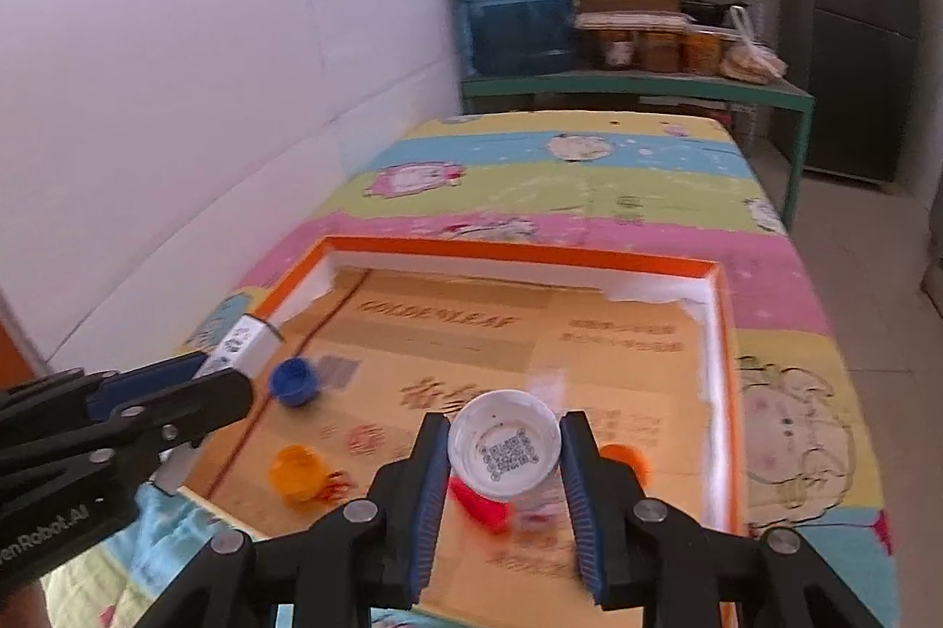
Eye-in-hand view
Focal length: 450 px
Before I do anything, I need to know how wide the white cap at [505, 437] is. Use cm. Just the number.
3.0
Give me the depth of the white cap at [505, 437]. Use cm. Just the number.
11.7
